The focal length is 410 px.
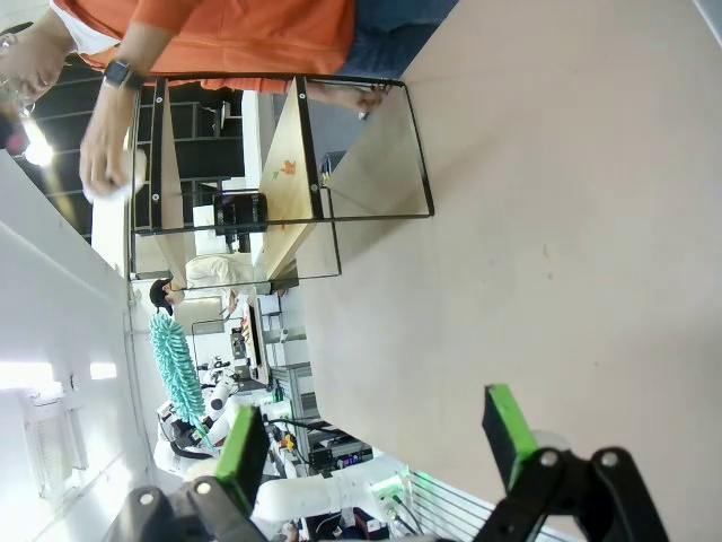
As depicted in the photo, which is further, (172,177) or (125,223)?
(125,223)

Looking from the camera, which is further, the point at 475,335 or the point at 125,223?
the point at 125,223

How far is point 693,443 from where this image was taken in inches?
7.94

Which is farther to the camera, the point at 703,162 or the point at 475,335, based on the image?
the point at 475,335

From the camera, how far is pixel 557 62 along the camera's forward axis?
0.29m

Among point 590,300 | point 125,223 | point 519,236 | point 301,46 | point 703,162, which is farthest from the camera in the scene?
point 125,223

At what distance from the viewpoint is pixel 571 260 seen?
1.029 ft

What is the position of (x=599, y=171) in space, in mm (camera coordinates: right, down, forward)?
(188, -85, 274)

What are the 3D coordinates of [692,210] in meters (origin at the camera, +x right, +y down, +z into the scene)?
(0.221, -0.045, 0.203)

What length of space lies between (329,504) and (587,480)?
1.00 m

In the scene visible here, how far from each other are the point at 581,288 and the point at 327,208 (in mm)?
681

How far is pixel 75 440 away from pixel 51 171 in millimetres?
3873

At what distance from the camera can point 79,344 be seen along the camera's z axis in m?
3.24

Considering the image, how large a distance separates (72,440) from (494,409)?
12.574ft

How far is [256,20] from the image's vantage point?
55.5cm

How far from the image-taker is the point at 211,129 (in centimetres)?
513.6

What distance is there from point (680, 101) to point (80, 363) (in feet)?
14.14

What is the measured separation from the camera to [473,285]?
45.0 cm

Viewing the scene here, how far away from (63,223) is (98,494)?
8.422 ft

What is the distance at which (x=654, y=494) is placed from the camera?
0.23 meters

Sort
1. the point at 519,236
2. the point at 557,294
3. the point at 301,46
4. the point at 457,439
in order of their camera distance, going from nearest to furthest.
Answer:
1. the point at 557,294
2. the point at 519,236
3. the point at 457,439
4. the point at 301,46

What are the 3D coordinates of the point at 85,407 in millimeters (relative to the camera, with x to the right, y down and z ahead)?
(-2635, 1224, 3108)

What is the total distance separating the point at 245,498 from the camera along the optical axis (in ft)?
0.36
